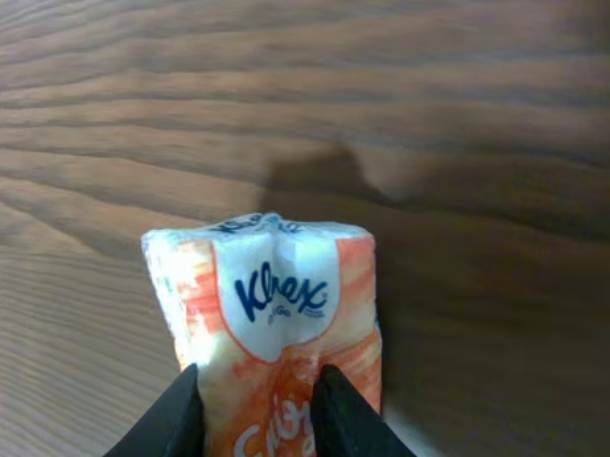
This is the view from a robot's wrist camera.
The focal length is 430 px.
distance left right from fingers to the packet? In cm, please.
0.2 centimeters right
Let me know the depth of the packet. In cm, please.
7.8 centimeters
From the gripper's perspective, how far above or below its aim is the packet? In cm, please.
3.1 centimeters up
